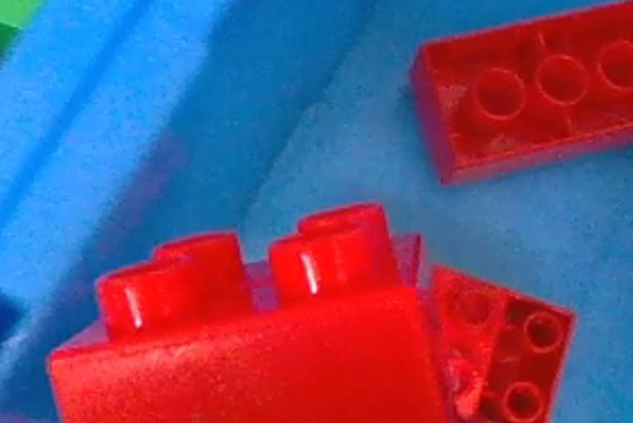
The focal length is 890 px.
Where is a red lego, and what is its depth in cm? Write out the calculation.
Pixel: (602, 78)
Edges: (541, 18), (573, 154)
Size in pixels = sqrt((573 - 541)^2 + (154 - 18)^2) = 140 px
Physical size ≈ 3.4 cm
Distance from the camera = focal length * physical size / size in pixels = 890 * 3.4 / 140 = 21.6 cm
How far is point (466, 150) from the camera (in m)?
0.22
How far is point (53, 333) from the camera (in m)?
0.12
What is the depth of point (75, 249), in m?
0.11
